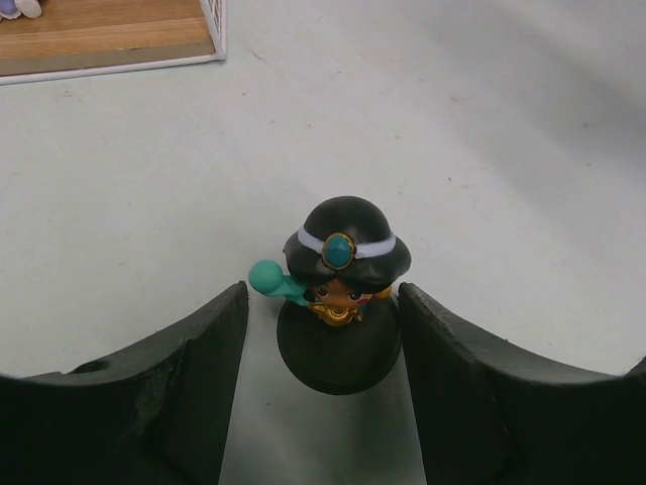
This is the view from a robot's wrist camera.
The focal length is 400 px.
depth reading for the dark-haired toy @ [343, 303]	0.115 meters.
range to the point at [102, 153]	0.188 meters.
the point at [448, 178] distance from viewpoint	0.178 meters.
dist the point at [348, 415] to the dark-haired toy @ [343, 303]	0.047 meters.
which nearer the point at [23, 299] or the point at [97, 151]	The point at [23, 299].
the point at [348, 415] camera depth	0.136 meters.
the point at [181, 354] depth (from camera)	0.083 meters.
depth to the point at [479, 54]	0.213 meters.
